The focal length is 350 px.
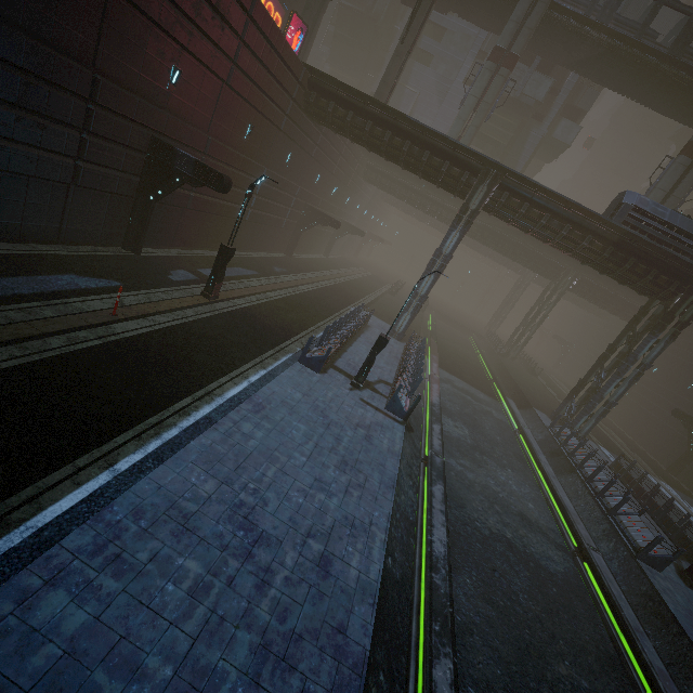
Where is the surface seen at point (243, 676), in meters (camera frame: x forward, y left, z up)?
(4.75, 1.42, -4.52)

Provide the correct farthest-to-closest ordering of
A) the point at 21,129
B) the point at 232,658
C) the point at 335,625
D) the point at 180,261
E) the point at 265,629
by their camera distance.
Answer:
the point at 180,261, the point at 21,129, the point at 335,625, the point at 265,629, the point at 232,658

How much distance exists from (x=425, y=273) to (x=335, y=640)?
20.6 meters

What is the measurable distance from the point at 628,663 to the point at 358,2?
68894 millimetres

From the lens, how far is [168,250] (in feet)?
59.4

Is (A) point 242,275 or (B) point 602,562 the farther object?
(A) point 242,275

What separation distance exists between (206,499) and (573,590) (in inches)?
490

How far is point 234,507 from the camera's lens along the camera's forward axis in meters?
6.93

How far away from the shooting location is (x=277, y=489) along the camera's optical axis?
783cm

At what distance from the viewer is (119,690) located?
4102 millimetres

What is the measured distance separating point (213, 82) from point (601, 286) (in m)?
40.6

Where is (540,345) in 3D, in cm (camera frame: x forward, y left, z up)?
(6875, -3856, 11)

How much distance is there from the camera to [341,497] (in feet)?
28.1

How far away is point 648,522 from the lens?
673 inches

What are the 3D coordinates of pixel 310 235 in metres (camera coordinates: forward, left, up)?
(36.81, 3.85, 11.79)

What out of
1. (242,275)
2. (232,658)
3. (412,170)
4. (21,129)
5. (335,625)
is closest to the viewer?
(232,658)

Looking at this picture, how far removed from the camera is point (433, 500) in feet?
35.7

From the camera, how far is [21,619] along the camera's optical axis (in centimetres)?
421

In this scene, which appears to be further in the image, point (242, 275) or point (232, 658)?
point (242, 275)

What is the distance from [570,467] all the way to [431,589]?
50.5 ft

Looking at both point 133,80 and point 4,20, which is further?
point 133,80

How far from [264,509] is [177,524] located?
5.66ft

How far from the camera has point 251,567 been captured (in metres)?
6.06
